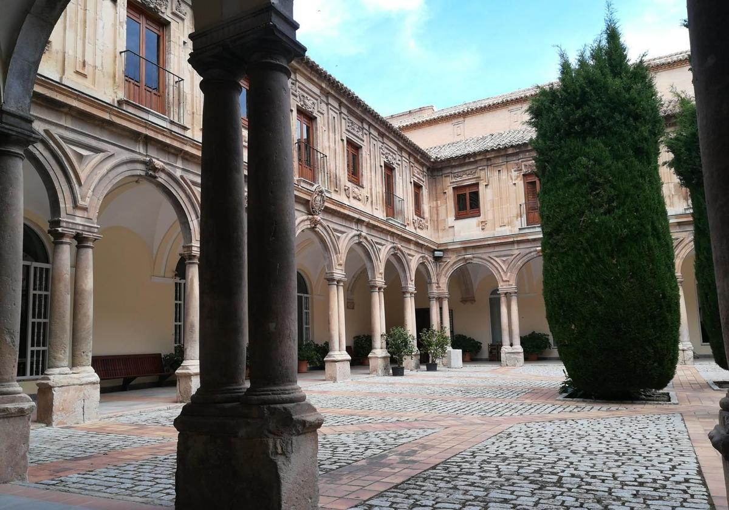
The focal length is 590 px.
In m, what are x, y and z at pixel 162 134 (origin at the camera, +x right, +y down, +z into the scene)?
(-3.64, -2.17, 10.56)

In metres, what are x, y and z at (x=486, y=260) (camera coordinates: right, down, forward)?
(4.57, 0.22, 21.91)

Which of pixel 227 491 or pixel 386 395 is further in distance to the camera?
pixel 386 395

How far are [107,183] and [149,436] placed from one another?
14.5 feet

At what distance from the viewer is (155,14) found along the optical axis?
437 inches

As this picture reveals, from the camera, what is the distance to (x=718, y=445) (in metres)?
2.41

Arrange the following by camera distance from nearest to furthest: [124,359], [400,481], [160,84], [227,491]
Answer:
[227,491] → [400,481] → [160,84] → [124,359]

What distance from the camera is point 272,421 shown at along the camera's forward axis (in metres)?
3.40

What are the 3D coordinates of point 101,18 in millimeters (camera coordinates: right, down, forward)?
(-4408, -3970, 9844)

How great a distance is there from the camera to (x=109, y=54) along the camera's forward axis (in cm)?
992

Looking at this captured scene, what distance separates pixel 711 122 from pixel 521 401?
8373mm

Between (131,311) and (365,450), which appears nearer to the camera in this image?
(365,450)

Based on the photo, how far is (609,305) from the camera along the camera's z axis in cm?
916

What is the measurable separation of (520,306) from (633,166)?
1665 cm

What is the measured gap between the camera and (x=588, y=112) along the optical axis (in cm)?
995

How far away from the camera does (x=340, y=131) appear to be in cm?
1700

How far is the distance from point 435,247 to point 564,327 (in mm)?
12966

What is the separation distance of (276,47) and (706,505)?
4057 mm

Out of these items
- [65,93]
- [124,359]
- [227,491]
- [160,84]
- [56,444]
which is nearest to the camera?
[227,491]

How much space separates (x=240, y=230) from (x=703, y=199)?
10592 millimetres

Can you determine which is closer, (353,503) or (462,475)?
(353,503)

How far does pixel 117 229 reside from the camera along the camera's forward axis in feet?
44.0

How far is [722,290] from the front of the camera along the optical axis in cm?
231
